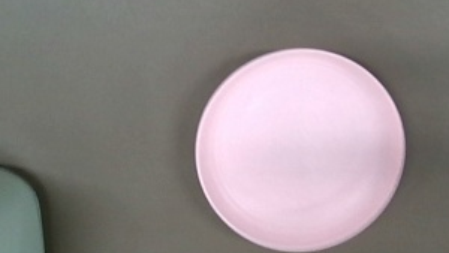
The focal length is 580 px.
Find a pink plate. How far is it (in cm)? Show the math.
Location: (301, 139)
Opposite edges: (196, 150), (404, 150)
Span in the image = 404 − 196 = 208 px
Real span ≈ 19.9 cm
Distance = focal length × real span ÷ span in the image = 580 × 19.9 ÷ 208 = 55.5 cm
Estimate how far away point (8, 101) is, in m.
0.538
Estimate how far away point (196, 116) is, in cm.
56.0
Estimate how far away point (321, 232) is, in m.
0.579
